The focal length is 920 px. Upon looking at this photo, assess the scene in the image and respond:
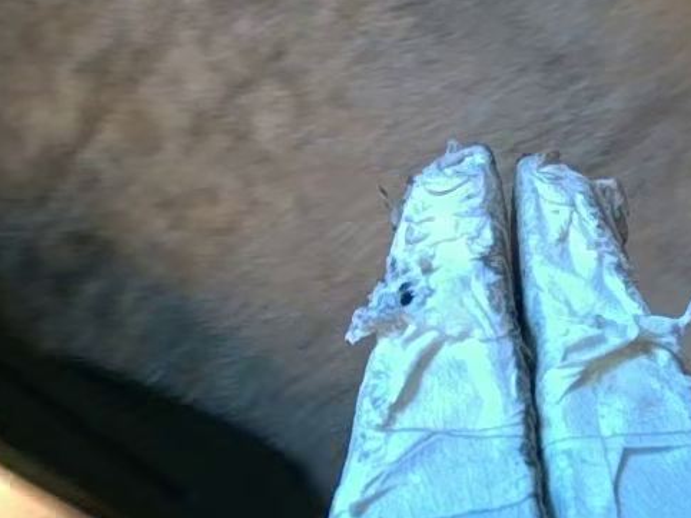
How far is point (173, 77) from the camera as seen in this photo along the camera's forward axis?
0.541 metres

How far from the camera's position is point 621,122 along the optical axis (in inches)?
20.46

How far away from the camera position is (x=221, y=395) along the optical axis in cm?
59.5

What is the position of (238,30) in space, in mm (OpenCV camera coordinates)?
(-61, -131, 529)

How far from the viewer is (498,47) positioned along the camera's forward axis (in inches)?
20.30

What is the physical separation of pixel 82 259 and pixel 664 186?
1.168ft

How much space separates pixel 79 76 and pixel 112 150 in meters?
0.047

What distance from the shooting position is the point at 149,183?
0.561 metres

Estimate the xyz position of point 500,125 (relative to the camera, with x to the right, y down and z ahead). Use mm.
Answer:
(91, -78, 527)

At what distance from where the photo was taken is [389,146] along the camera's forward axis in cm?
53.9

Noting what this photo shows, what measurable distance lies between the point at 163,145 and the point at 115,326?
4.78 inches

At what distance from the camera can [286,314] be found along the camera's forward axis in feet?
1.886

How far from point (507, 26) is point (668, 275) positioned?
0.590ft

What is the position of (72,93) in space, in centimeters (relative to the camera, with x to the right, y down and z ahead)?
(-15.9, -9.7, 55.0)

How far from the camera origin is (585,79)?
20.27 inches

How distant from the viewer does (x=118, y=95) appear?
1.796 feet
